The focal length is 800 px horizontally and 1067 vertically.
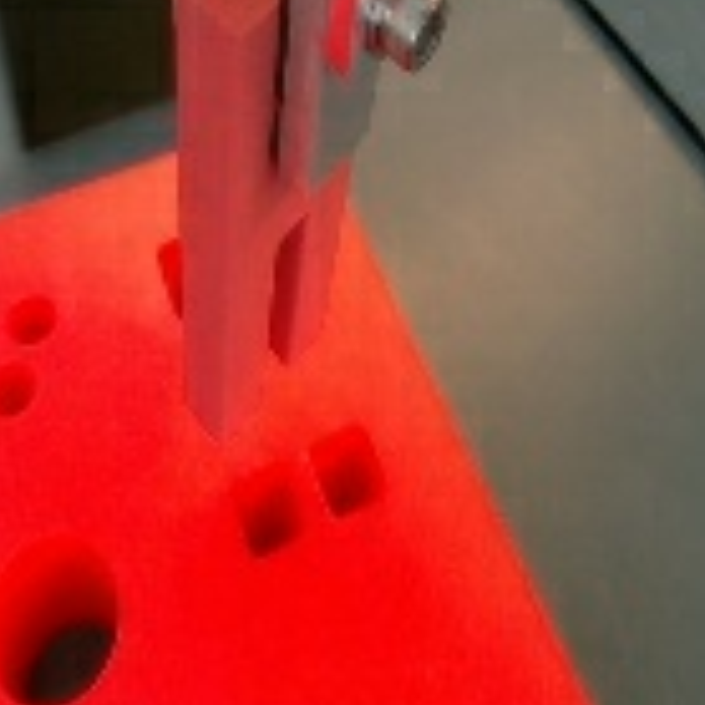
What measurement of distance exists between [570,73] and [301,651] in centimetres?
27.8

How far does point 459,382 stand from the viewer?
31.6 centimetres

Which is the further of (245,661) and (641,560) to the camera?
(641,560)

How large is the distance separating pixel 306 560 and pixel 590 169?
0.221 metres

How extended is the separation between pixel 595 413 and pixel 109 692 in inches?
7.80

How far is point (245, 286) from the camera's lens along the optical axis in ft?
0.513

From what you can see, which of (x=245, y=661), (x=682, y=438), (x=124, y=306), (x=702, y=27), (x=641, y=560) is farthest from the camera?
(x=702, y=27)

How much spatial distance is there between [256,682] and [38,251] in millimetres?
129

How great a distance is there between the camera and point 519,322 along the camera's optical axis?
1.091 ft

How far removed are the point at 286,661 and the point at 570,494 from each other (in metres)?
0.132

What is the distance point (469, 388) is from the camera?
0.315m

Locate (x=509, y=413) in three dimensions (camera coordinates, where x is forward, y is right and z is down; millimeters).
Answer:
(313, 57, 16)

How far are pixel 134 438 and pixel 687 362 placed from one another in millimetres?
219

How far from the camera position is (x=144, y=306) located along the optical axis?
0.822ft

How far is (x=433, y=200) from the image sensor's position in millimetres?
356

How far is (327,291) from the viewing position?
0.644ft

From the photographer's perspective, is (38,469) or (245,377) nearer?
(245,377)

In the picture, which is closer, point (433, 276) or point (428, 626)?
point (428, 626)

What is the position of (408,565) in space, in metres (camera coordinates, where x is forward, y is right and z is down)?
(0.226, 0.014, 0.043)

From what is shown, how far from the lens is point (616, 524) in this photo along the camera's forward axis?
298 mm

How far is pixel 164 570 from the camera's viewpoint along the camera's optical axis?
21.5 cm

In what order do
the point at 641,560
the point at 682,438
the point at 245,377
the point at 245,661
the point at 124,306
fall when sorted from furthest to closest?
the point at 682,438, the point at 641,560, the point at 124,306, the point at 245,661, the point at 245,377

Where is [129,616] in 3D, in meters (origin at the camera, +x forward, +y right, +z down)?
(0.208, -0.059, 0.052)
